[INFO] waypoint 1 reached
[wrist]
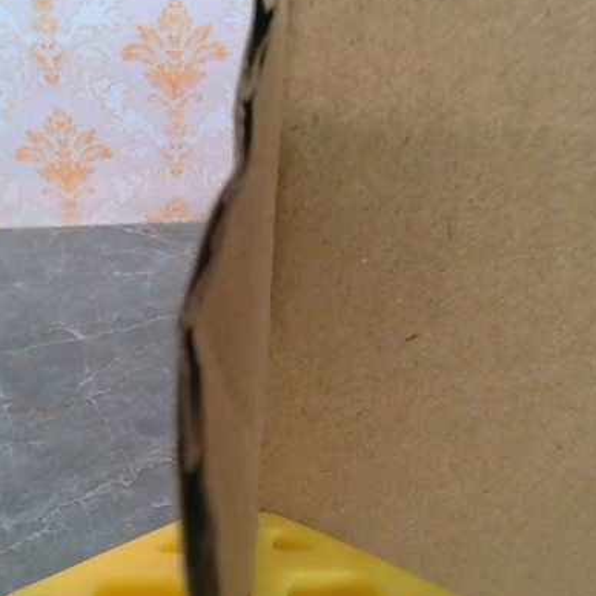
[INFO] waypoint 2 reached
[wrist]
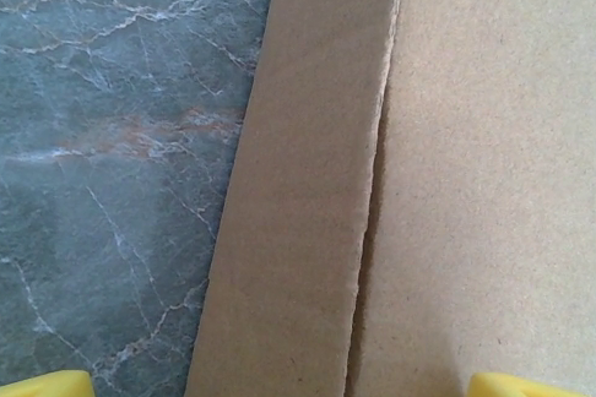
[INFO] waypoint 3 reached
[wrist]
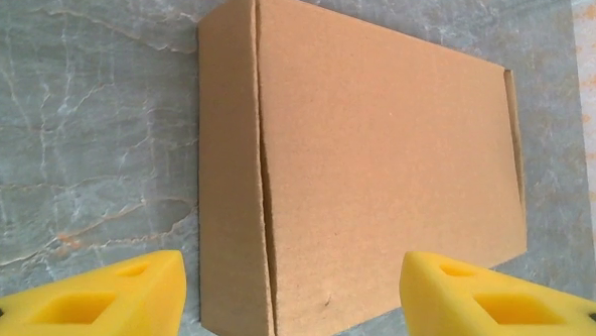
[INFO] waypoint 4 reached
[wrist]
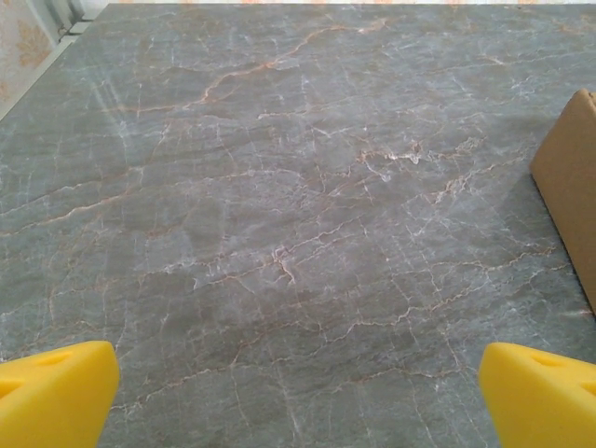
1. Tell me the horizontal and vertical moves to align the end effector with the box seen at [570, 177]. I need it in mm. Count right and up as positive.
+136, +14
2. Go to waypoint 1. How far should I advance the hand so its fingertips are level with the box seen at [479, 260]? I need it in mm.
21
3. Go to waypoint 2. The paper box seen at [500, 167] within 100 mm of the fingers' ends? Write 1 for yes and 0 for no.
1
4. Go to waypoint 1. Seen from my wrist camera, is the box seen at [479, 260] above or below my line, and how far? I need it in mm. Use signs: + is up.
+40
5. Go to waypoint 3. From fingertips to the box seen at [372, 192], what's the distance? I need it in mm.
126
